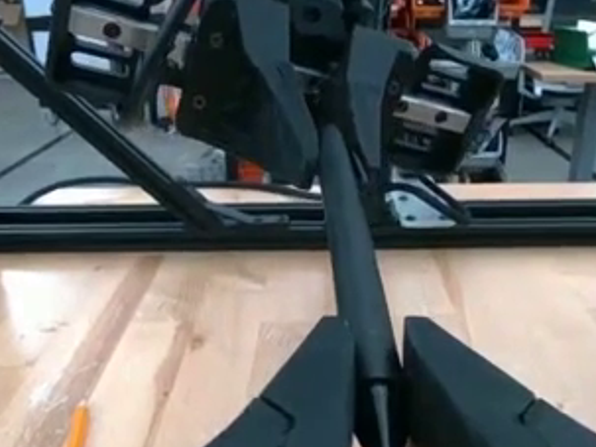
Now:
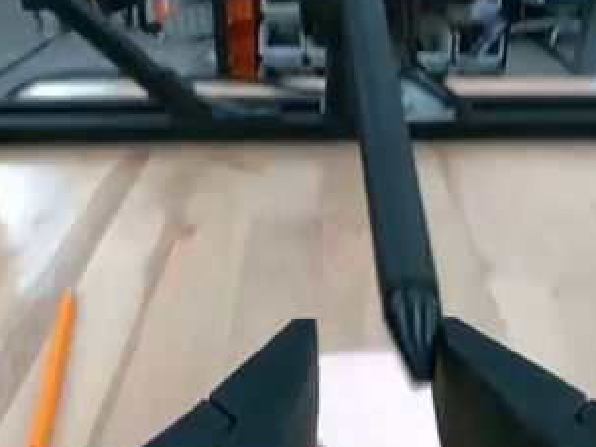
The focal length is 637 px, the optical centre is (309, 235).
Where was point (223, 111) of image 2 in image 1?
[231, 218]
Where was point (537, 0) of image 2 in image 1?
[535, 94]
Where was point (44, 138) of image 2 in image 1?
[60, 245]
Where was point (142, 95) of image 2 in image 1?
[154, 202]
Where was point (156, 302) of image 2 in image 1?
[166, 416]
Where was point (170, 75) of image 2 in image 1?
[180, 184]
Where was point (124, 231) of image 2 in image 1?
[136, 341]
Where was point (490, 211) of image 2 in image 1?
[492, 320]
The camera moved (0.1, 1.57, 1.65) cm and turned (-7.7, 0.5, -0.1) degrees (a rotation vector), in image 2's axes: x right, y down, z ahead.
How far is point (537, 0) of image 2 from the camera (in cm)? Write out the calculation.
Same point in image 1: (535, 94)
Lens distortion: small
Corrected for the turn = (535, 94) rotated by (7.7, -0.5, 0.1) degrees = (538, 2)
Shift in y = 2 - 0 = 2 px, too small to triangulate
Estimated depth ~ 354.5 cm
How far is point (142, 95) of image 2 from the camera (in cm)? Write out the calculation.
Same point in image 1: (154, 202)
Lens distortion: small
Corrected for the turn = (154, 202) rotated by (7.7, -0.5, 0.1) degrees = (146, 115)
Shift in y = 115 - 95 = 20 px
Pixels from centre = 115 - 235 = -120 px
Depth = (focal length * move down - pixels from centre * move ahead) / shift = (637 * 1.57 - (-120) * 1.65) / 20 = (1000.09 - (-198)) / 20 = 1198.09 / 20 = 59.9 cm
